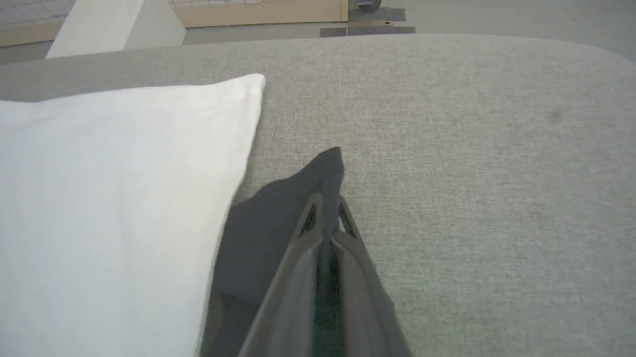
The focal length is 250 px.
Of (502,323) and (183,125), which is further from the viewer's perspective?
(183,125)

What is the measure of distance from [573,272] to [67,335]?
0.879 ft

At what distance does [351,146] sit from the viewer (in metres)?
0.150

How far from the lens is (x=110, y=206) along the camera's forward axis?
0.146 meters

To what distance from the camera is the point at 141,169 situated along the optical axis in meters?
0.153

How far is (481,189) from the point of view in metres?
0.136

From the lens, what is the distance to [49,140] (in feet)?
0.547

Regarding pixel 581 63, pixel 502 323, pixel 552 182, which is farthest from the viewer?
pixel 581 63

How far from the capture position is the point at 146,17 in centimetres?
57.6

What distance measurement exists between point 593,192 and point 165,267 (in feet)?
0.802

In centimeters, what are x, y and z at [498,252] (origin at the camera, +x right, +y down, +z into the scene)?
(9.3, 3.9, 12.4)

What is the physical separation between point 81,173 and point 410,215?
8.19 inches

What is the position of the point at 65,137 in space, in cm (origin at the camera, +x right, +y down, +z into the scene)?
(-18.0, -2.9, 16.7)

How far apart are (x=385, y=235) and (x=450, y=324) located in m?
0.050

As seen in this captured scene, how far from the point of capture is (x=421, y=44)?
7.42 inches

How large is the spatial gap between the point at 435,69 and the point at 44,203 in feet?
0.913

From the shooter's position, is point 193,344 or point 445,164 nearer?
point 193,344

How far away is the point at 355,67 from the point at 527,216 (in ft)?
0.465

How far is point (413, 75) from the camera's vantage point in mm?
171

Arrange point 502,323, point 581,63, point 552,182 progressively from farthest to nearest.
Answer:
point 581,63, point 552,182, point 502,323

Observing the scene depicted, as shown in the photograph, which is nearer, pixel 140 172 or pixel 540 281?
pixel 540 281

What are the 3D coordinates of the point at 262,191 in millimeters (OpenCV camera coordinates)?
(-32, 8, 141)

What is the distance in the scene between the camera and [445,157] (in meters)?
0.144
